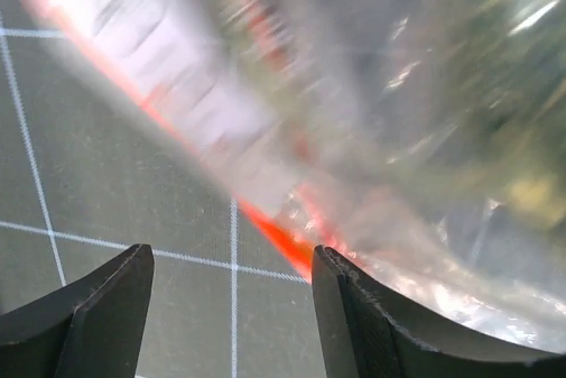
Prompt: How far to go forward till I'm level with the blurred bag located at (417, 102)? Measure in cm. Answer in JSON.
Response: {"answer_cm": 5.0}

Prompt: Would you need to slide right to line up with the blurred bag located at (417, 102)? Answer in JSON.
Response: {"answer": true}

